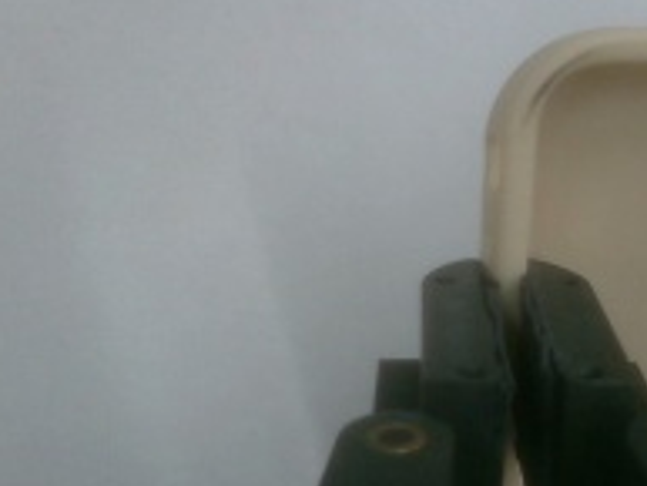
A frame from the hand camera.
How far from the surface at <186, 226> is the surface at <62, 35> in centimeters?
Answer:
Around 5.9 centimetres.
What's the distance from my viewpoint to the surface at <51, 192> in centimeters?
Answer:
Around 17.6 centimetres.
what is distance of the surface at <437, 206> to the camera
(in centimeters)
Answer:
Around 18.0 centimetres.
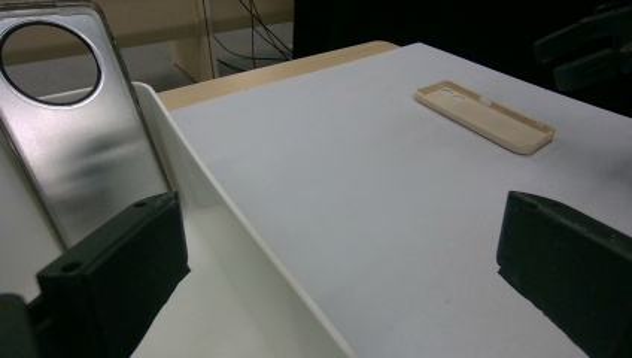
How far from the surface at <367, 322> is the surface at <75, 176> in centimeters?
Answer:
Around 22.4 centimetres.
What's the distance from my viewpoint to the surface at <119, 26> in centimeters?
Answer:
Around 135.5 centimetres.
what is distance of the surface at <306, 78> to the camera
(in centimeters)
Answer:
Around 49.0 centimetres.
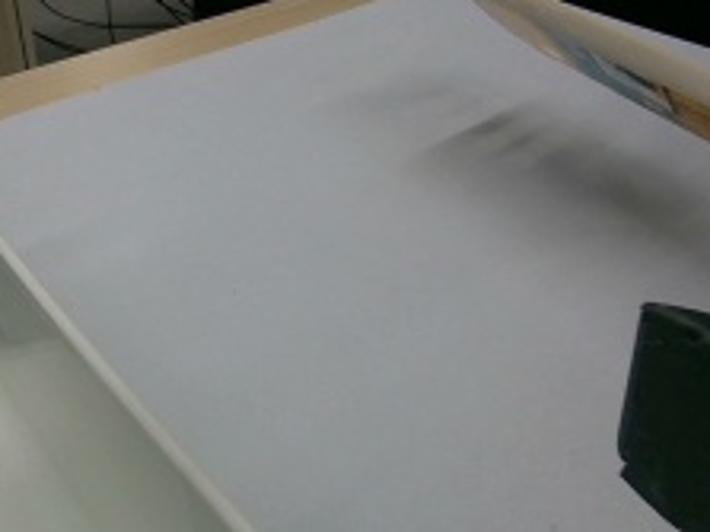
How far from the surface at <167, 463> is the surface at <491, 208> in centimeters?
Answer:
Around 27.7 centimetres.
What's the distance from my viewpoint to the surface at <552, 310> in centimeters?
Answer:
Around 32.1 centimetres.
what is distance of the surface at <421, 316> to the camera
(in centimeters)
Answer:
Around 30.6 centimetres.
